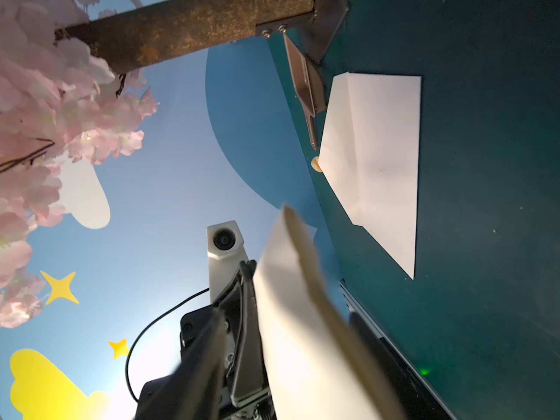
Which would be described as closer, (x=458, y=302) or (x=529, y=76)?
(x=529, y=76)

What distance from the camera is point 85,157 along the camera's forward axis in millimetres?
246

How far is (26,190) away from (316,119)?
374mm

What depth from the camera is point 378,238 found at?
0.344 metres

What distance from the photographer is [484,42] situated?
0.126 m

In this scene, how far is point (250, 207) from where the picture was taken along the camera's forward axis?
646 millimetres

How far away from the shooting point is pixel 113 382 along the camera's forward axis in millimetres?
681

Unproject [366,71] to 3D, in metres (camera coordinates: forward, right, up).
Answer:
(0.231, 0.088, 0.131)

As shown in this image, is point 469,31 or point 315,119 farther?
point 315,119

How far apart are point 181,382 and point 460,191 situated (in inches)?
8.19

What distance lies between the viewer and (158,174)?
0.621m

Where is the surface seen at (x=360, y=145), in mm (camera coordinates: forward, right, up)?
(290, 101, 76)

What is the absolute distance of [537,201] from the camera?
133mm

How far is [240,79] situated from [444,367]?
25.98 inches

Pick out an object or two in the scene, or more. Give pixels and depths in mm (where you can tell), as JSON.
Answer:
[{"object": "white letter paper", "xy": [378, 156], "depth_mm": 265}, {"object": "envelope", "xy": [294, 328]}]

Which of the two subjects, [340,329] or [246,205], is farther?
[246,205]

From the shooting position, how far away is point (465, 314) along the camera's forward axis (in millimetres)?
227

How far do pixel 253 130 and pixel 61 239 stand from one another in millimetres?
572
